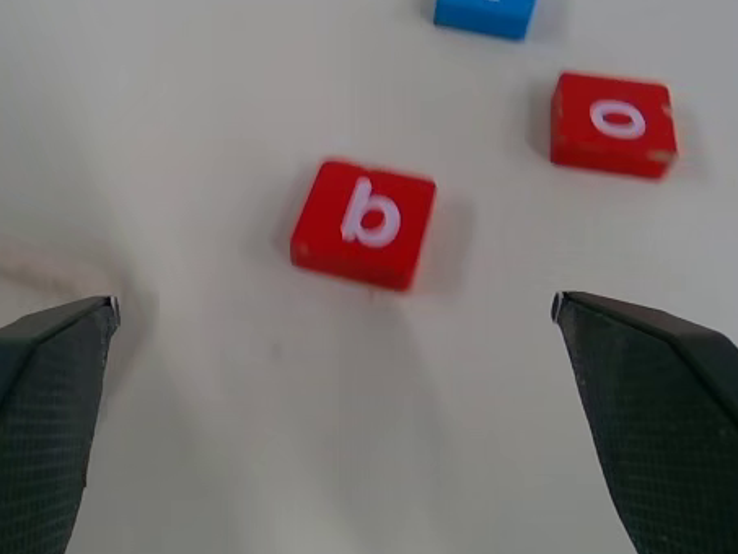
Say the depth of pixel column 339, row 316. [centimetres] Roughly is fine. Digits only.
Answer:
16
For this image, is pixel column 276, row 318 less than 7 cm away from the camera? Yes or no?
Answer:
no
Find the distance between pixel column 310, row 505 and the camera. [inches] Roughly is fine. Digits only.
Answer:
5
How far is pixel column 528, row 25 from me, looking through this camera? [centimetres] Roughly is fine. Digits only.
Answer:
22
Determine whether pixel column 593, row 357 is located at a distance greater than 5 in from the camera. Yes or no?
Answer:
no
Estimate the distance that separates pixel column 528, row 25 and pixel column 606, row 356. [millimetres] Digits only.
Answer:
161
